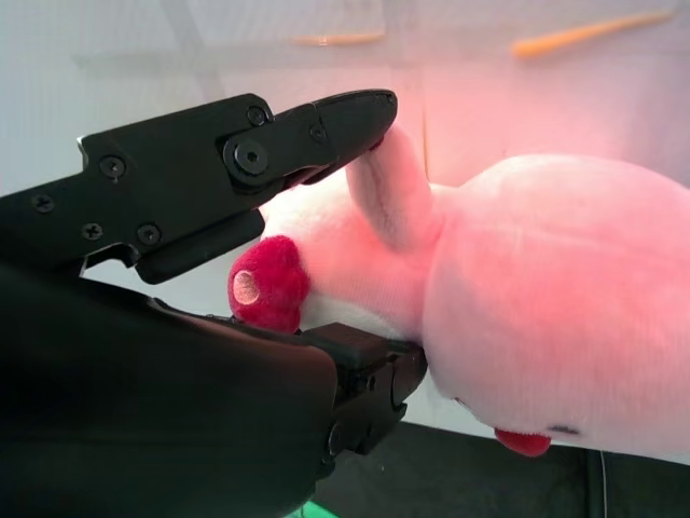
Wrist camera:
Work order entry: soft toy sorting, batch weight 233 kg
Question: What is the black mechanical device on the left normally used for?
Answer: It is a robotic gripper, used for grasping and holding objects.

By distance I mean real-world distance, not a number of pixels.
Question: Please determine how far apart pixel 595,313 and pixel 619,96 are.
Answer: I'd say 8.2cm.

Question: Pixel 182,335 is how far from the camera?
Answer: Roughly 6.3cm.

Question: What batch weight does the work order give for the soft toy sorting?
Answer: The work order gives a batch weight of 233 kg.

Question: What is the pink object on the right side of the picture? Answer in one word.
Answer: Plushie

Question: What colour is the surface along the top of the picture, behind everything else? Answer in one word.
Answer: White

